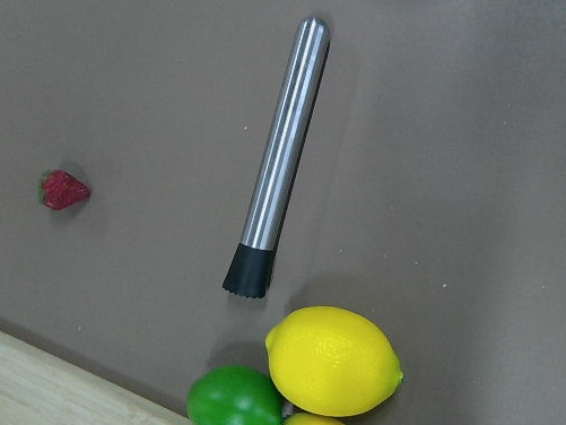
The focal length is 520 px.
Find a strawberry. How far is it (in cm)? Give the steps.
Position in the image: (60, 190)
Edge pixels: (53, 209), (70, 175)
Size in the image = √((70 − 53)² + (209 − 175)²) = 38 px
Actual size ≈ 3.0 cm
Depth = focal length × actual size ÷ size in the image = 520 × 3.0 ÷ 38 = 41.1 cm
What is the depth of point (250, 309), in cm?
39.6
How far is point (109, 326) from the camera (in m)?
0.426
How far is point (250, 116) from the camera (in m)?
0.404
